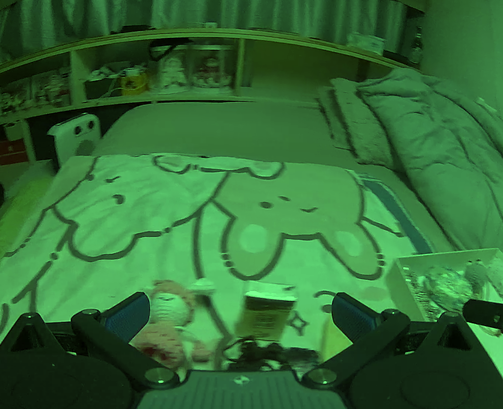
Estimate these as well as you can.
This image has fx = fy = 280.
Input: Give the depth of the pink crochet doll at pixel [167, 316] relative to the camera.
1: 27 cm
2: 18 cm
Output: 1
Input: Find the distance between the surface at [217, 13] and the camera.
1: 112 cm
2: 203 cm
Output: 1
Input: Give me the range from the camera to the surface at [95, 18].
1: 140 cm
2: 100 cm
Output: 2
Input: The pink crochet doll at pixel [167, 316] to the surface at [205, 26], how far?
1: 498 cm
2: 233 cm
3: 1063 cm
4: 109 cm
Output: 4
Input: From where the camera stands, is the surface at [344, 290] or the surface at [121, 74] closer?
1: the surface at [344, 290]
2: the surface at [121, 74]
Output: 1
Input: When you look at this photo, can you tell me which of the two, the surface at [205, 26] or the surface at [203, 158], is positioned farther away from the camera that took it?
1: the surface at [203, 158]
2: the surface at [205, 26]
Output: 2
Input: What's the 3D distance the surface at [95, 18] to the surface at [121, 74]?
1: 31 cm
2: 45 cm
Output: 2
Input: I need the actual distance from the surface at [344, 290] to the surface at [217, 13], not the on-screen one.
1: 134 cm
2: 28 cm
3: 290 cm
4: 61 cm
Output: 1
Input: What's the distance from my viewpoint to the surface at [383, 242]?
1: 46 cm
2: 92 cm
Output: 1
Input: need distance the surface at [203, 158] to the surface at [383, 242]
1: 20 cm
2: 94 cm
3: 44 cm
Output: 3
